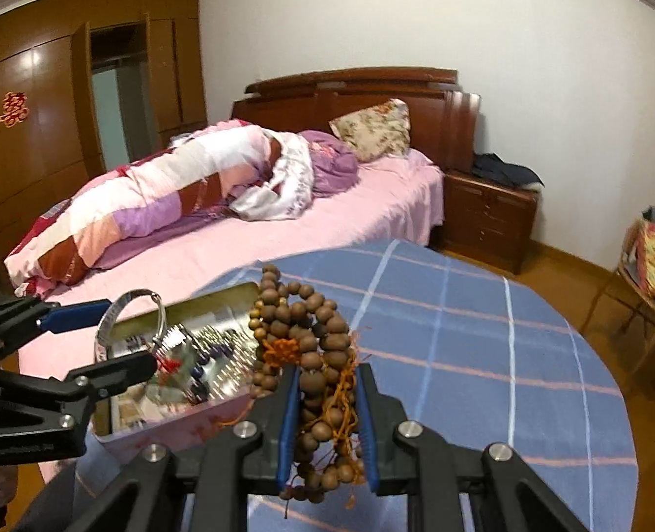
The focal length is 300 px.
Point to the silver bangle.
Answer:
[109, 322]

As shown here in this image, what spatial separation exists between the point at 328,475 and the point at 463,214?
1641 mm

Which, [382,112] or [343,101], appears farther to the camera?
[343,101]

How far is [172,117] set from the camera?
2493mm

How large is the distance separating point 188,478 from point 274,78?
275.8cm

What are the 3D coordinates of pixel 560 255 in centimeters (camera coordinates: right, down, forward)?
(152.8, -11.6, 154.9)

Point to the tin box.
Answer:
[176, 423]

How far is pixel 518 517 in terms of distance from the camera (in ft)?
0.122

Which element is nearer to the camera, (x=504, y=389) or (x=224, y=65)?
(x=504, y=389)

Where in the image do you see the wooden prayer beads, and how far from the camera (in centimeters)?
(303, 334), 12.1 centimeters

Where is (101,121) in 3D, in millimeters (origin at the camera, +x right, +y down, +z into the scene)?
(-2508, -1726, 2394)

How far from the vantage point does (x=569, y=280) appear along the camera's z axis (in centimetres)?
139.3

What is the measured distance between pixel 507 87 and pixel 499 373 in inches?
72.27

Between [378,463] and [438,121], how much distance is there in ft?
5.935

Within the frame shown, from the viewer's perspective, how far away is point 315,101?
75.87 inches

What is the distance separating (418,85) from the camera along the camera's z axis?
1.549 m

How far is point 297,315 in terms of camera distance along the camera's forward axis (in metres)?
0.127

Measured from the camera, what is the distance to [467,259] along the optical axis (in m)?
1.574

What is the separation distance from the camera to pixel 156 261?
785 millimetres

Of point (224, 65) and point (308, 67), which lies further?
point (224, 65)
